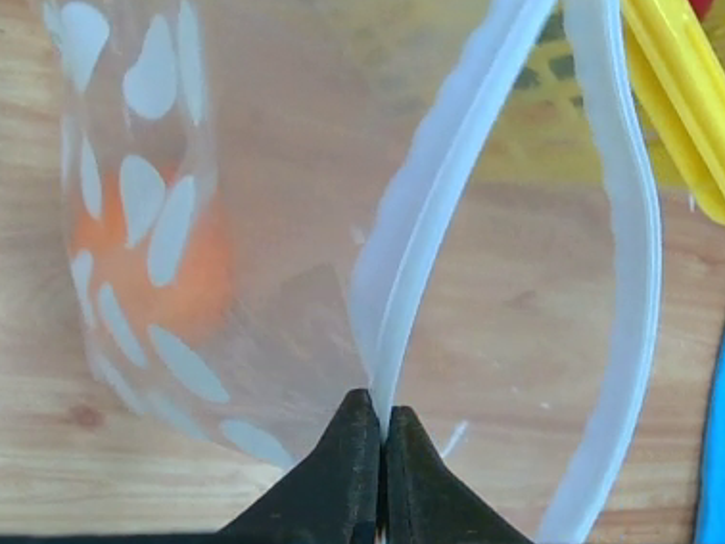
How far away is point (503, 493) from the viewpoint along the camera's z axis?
46.0 cm

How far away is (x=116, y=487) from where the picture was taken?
0.376 metres

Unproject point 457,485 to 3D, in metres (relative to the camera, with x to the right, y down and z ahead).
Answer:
(0.013, 0.028, 0.097)

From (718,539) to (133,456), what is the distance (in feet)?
1.335

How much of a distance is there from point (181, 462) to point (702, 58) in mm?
307

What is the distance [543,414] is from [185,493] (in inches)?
8.86

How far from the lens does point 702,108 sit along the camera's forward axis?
210mm

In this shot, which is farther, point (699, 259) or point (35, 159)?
point (699, 259)

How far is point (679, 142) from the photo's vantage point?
8.93 inches

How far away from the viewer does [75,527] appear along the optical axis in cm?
36.7

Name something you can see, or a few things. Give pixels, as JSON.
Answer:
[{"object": "zip-top bag", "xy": [173, 129]}, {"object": "zipper", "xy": [455, 138]}]

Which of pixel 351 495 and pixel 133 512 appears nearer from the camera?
pixel 351 495

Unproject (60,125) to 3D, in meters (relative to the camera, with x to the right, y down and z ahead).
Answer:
(-0.143, -0.069, 0.364)

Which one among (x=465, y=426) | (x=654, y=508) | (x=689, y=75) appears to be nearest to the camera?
(x=689, y=75)

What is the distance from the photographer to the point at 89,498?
372 millimetres

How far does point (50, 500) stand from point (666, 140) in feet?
1.051

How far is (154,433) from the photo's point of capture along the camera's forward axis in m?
0.384

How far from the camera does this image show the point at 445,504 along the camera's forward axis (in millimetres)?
91
